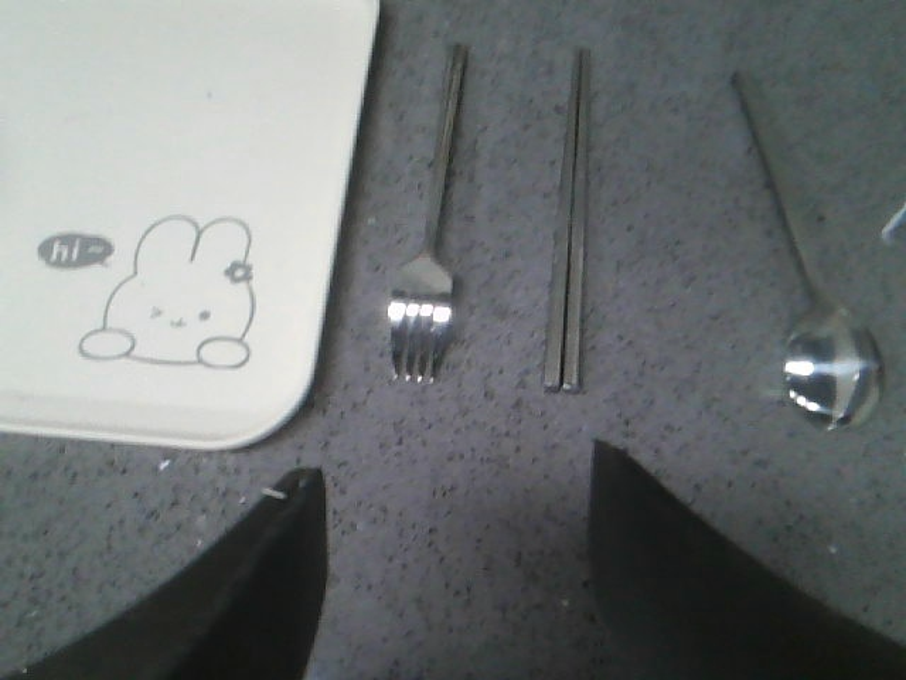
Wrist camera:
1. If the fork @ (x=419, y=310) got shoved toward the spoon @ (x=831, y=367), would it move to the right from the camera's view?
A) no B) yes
B
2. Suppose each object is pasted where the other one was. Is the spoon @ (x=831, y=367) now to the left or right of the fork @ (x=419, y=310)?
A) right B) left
B
